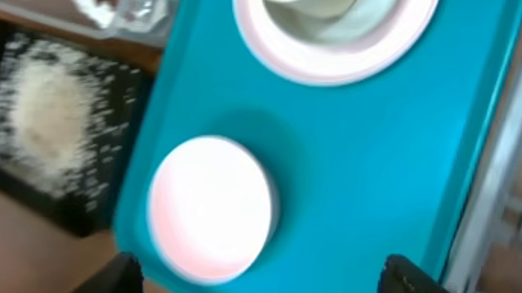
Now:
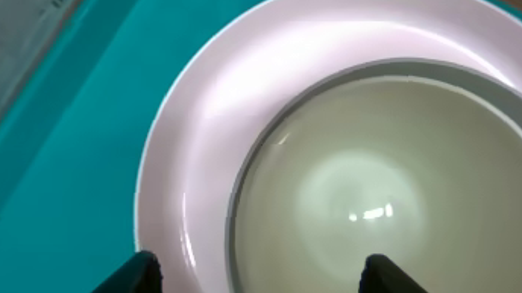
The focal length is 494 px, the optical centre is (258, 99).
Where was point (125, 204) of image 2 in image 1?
[236, 25]
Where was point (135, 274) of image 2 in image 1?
on the gripper
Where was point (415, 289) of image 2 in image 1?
on the gripper
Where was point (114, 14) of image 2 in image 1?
out of view
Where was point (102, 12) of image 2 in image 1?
out of view
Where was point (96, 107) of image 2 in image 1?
out of view
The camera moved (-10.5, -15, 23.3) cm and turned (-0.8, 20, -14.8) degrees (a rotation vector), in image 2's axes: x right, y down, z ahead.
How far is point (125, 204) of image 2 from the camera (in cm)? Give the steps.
In image 1: (236, 25)
Lens distortion: small
With the camera's turn undone = (236, 25) rotated by (0.8, -20, 14.8) degrees = (78, -15)
Parallax in y = -15 - 204 = -219 px
Pixels from centre = -15 - 99 = -114 px
Depth = (focal length × move down - pixels from centre × move ahead) / parallax = (494 × (-15) - (-114) × 23.3) / (-219) = (-7410 - (-2656.2)) / (-219) = -4753.8 / (-219) = 21.7 cm
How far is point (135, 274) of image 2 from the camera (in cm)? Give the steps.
In image 1: it moves with the camera, so can't triangulate
Depth by eye ≈ 8.2 cm
